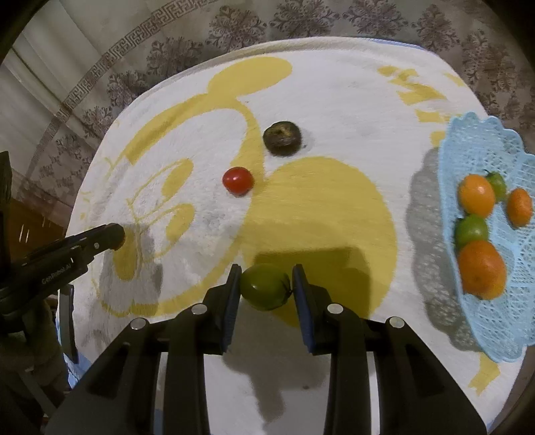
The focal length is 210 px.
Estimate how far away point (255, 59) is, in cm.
29.4
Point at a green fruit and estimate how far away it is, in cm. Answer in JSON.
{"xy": [263, 289], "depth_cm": 10.6}
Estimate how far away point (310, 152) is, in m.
0.193
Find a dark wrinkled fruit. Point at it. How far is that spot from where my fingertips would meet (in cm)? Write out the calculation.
Where the fingertips would meet: pixel (267, 275), depth ≈ 12.9 cm
Dark wrinkled fruit: pixel (283, 137), depth ≈ 18.5 cm
Ahead = object depth - fingertip depth = 18.5 - 12.9 = 5.6 cm
Right of the fingertips ≈ 1.6 cm
Down from the fingertips ≈ -11.5 cm
Total distance = sqrt(ahead^2 + right^2 + down^2) = sqrt(5.6^2 + 1.6^2 + (-11.5)^2) = 12.9 cm
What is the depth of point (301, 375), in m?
0.129
